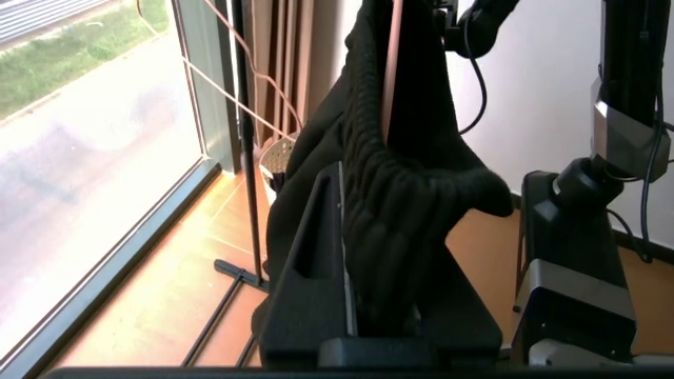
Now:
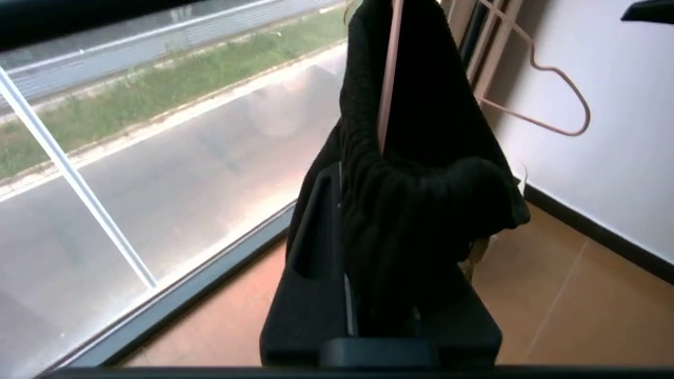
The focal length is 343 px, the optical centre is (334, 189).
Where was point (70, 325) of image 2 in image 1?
out of view
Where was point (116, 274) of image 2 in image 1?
out of view
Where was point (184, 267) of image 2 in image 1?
[25, 323]
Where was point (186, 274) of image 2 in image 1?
[31, 329]
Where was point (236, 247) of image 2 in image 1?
[90, 280]
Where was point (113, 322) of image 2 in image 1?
out of view
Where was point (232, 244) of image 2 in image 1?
[84, 278]
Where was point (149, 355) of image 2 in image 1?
out of view
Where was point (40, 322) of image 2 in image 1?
out of view
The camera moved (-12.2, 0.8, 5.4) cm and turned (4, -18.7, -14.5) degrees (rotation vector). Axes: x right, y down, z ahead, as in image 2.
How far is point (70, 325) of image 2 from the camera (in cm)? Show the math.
In image 1: out of view, so can't triangulate
Depth ≈ 101.8 cm
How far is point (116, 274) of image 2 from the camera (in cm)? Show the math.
In image 1: out of view, so can't triangulate
Depth ≈ 104.5 cm
